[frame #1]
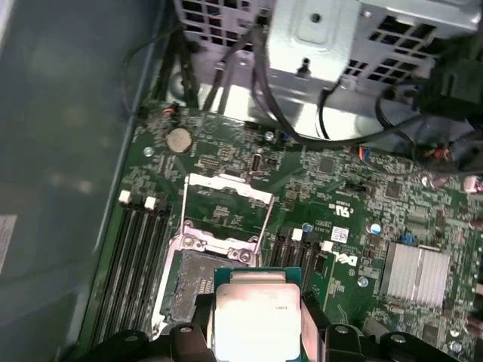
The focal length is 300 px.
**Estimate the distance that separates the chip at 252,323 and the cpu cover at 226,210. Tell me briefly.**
Just about 113 millimeters.

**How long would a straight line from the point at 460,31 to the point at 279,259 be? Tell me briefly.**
That's roughly 193 millimeters.

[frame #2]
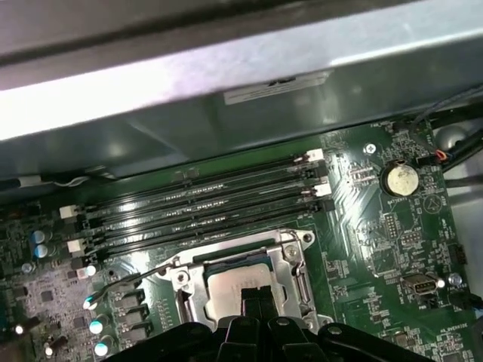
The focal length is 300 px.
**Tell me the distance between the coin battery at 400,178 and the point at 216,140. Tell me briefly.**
Best guess: 121 millimeters.

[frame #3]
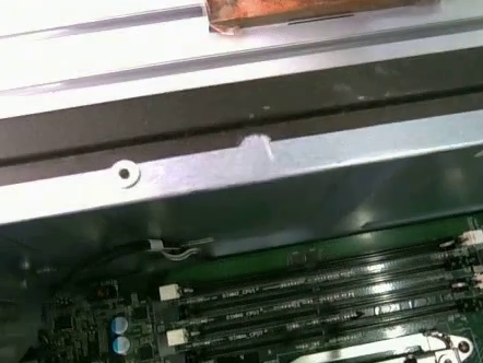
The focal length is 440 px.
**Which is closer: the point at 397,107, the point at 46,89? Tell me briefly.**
the point at 397,107

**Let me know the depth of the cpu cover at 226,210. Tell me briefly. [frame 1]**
It's about 245 millimeters away.

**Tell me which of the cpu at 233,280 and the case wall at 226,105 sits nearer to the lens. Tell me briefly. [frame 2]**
Pretty sure it's the case wall.

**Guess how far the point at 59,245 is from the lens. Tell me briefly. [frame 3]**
Looks like 140 millimeters.

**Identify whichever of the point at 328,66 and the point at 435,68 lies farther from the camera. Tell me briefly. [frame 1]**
The point at 435,68.

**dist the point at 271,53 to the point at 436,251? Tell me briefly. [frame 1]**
roughly 203 millimeters

